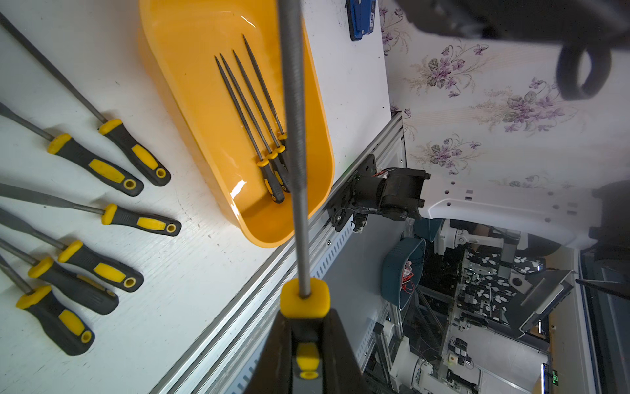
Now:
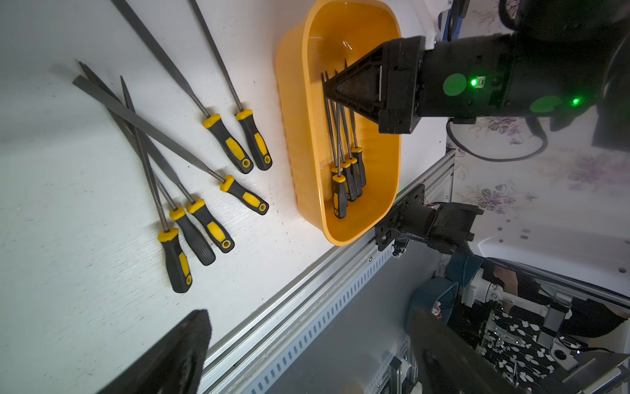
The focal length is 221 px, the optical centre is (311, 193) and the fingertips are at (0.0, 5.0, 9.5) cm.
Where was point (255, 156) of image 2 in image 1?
[144, 172]
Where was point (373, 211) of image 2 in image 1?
[311, 198]
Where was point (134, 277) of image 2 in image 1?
[4, 357]
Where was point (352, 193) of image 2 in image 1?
[288, 183]
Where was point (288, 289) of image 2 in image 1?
[235, 302]
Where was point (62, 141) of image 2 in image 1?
out of view
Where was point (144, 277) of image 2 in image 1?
[20, 352]
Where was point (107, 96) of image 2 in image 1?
out of view
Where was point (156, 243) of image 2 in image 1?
[19, 311]
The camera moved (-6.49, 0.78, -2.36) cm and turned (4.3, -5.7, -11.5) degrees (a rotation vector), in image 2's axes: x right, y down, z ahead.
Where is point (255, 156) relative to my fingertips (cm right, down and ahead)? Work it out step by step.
Same point in image 1: (144, 172)
Lens distortion: small
With the camera's turn undone = (144, 172) rotated by (-4.3, 5.7, 11.5) degrees = (183, 161)
Disparity in x = 183 − 255 = -72 px
Pixels from centre = 183 − 311 = -128 px
Depth = (focal length × move right − pixels from centre × move ahead) / disparity = (221 × (-6.49) − (-128) × (-2.36)) / (-72) = (-1434.29 − 302.08) / (-72) = -1736.37 / (-72) = 24.1 cm
Right of the camera ≈ -6.1 cm
Down from the camera ≈ -3.8 cm
From the fingertips = (right, down, depth) − fingertips = (-6.1, -3.8, 24.1) − (0.0, 5.0, 9.5) = (-6.1, -8.8, 14.6) cm
If I closed now, would that point be between the fingertips? no
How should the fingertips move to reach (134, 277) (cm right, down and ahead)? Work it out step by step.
Same point in image 1: (4, 357)
Lens distortion: small
With the camera's turn undone = (4, 357) rotated by (-4.3, 5.7, 11.5) degrees = (25, 302)
Disparity in x = 25 − 134 = -109 px
Pixels from centre = 25 − 311 = -286 px
Depth = (focal length × move right − pixels from centre × move ahead) / disparity = (221 × (-6.49) − (-286) × (-2.36)) / (-109) = (-1434.29 − 674.96) / (-109) = -2109.25 / (-109) = 19.4 cm
Right of the camera ≈ -15.6 cm
Down from the camera ≈ 6.9 cm
From the fingertips = (right, down, depth) − fingertips = (-15.6, 6.9, 19.4) − (0.0, 5.0, 9.5) = (-15.6, 1.9, 9.9) cm
If I closed now, would that point be between the fingertips? no
